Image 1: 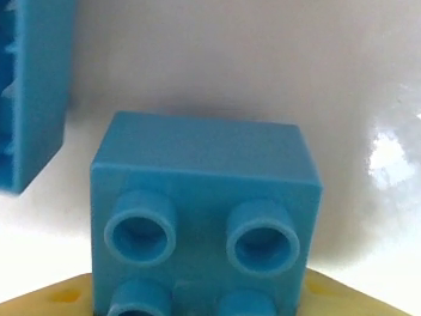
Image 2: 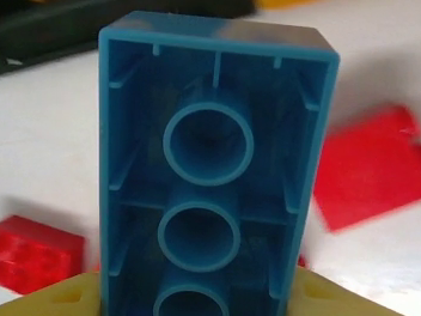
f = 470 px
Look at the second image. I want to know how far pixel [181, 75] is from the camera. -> Estimated at 8.3 cm.
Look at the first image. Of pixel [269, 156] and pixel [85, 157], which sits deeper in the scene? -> My answer is pixel [85, 157].
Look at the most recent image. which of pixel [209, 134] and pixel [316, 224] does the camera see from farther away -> That's pixel [316, 224].
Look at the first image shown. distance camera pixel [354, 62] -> The camera is 8.4 cm from pixel [354, 62].
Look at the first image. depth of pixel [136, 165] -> Maybe 6.2 cm.
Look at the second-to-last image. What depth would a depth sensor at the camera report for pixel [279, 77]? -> 8.6 cm or so.
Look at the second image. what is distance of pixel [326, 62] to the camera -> That's 6.7 cm.
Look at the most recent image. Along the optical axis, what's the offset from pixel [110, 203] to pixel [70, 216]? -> It's 16.7 cm deeper.
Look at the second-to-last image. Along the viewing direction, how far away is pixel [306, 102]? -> It's roughly 8.8 cm from the lens.
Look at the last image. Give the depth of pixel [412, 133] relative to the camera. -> Roughly 16.0 cm.
